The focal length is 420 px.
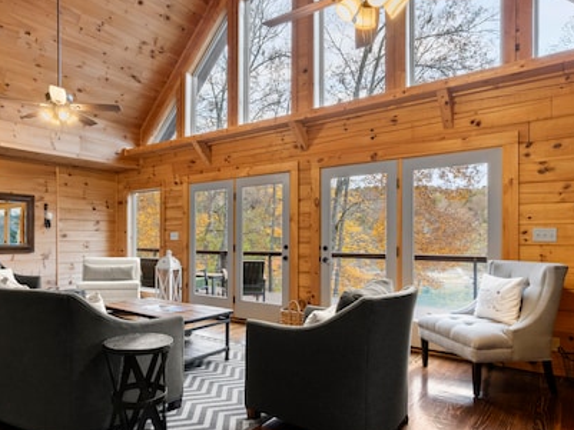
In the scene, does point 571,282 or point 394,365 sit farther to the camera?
point 571,282

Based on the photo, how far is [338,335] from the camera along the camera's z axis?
227cm

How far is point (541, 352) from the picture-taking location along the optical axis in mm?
3406

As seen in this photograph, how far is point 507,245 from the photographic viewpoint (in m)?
4.17

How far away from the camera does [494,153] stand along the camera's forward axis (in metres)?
4.32

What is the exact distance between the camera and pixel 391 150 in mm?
4840

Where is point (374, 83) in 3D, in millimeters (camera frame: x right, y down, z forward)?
(1001, -1552, 5209)

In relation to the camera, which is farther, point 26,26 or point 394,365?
point 26,26

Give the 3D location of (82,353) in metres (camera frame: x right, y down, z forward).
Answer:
(-1.12, 0.76, 2.17)

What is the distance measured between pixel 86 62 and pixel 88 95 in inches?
20.9

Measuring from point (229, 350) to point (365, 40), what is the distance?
303 cm

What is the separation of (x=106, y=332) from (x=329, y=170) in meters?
3.56

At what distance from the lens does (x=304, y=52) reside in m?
5.52

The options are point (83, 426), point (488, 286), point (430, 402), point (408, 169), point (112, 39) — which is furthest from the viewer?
point (112, 39)

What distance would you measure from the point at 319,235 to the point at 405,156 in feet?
4.35

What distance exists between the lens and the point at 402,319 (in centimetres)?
248

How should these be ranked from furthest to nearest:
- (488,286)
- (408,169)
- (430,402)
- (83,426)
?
(408,169) > (488,286) > (430,402) > (83,426)

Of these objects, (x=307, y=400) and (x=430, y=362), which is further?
(x=430, y=362)

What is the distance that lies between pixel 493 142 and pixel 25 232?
637cm

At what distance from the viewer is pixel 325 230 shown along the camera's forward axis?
17.1 ft

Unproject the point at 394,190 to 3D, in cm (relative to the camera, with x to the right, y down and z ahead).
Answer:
(114, -26, 479)

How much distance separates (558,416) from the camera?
119 inches

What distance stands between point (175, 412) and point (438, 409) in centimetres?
182
